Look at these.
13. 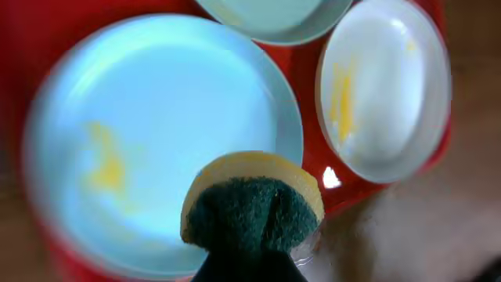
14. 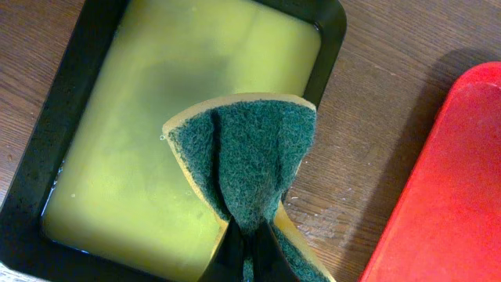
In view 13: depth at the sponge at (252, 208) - 3 inches
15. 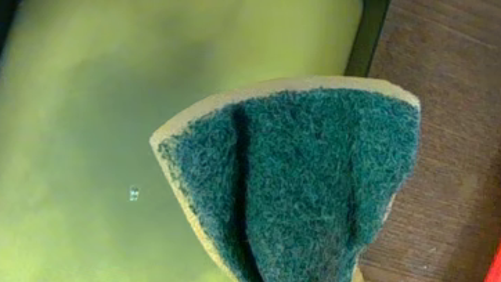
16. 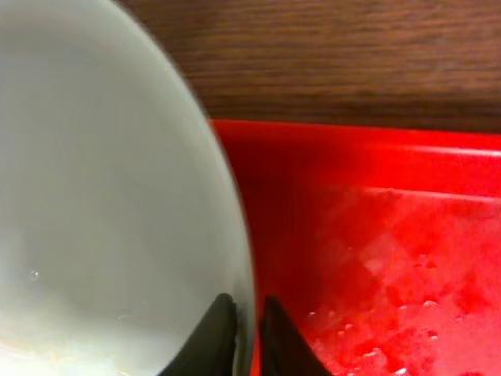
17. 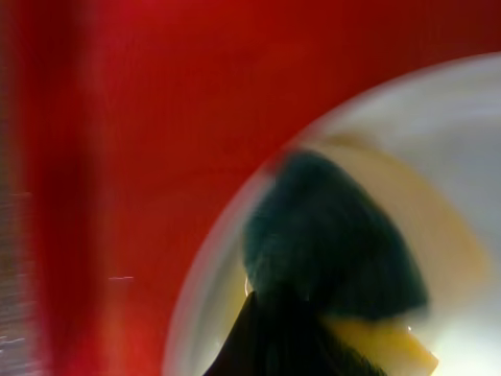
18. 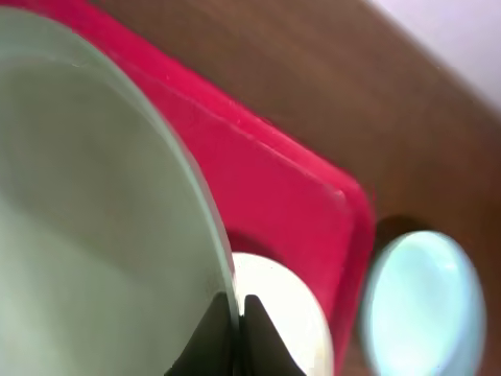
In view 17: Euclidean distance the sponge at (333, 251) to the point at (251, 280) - 1 inch
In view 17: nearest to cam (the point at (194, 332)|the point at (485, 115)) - The point at (485, 115)
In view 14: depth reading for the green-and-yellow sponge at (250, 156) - 4 inches
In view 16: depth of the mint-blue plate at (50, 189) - 4 inches
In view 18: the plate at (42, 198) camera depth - 5 inches
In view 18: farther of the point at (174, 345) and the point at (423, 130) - The point at (423, 130)
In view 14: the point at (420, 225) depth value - 9 inches
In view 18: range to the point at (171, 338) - 4 inches
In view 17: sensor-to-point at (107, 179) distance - 5 inches
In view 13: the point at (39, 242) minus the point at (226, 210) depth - 4 inches
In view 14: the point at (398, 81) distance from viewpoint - 10 inches
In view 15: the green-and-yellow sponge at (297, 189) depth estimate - 4 inches
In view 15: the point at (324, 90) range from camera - 4 inches
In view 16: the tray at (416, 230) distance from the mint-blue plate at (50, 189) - 5 inches
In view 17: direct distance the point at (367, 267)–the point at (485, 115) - 2 inches
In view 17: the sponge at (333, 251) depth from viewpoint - 4 inches
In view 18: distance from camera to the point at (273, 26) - 14 inches
